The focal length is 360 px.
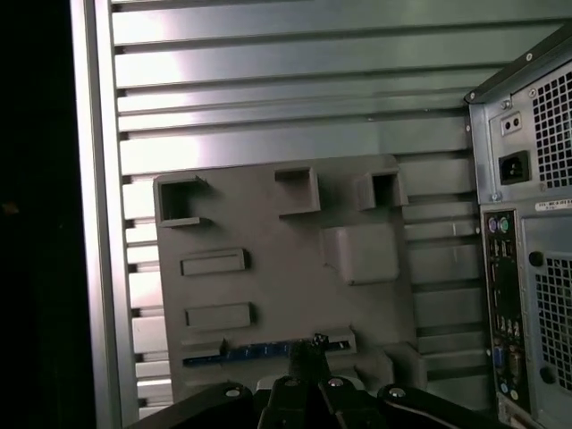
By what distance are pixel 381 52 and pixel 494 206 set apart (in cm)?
17.0

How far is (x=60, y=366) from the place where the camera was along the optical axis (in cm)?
107.7

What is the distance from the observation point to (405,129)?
32.2 centimetres

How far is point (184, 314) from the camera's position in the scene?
0.966ft

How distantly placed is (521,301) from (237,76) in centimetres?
29.8

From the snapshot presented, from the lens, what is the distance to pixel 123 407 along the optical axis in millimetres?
309

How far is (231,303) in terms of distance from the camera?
306 millimetres

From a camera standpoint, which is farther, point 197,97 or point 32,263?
point 32,263

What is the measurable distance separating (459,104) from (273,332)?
0.267 metres

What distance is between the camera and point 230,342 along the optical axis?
30.6 cm

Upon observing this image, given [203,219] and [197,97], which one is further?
[197,97]

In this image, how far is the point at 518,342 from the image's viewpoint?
269 mm

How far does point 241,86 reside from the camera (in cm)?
32.0

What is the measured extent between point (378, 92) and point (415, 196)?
0.101 m

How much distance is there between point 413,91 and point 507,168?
0.106 meters

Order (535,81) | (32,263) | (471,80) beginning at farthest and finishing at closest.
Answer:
(32,263) → (471,80) → (535,81)

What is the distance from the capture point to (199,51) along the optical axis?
32.0 centimetres

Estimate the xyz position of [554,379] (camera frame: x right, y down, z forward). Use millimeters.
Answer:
(184, 109, 239)

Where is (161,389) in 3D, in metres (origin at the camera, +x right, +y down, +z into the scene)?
(-0.109, 0.150, 0.310)

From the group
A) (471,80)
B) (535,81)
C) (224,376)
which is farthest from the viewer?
(471,80)

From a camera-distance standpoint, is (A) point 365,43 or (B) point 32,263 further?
(B) point 32,263

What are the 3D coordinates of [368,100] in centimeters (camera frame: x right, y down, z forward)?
(7.7, -10.9, 32.2)

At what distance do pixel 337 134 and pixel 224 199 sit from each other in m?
0.117
